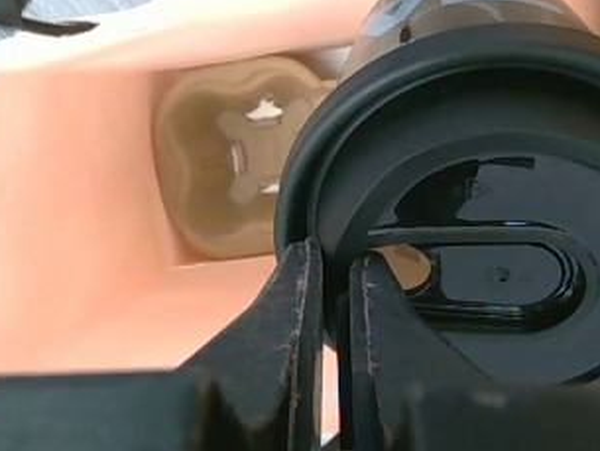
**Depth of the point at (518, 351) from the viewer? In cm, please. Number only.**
14.9

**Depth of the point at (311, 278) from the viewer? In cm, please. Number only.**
12.4

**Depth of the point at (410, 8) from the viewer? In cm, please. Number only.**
16.8

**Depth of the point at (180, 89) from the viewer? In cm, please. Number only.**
44.1

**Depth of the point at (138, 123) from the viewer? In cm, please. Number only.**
42.8

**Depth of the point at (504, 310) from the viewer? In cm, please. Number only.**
14.8

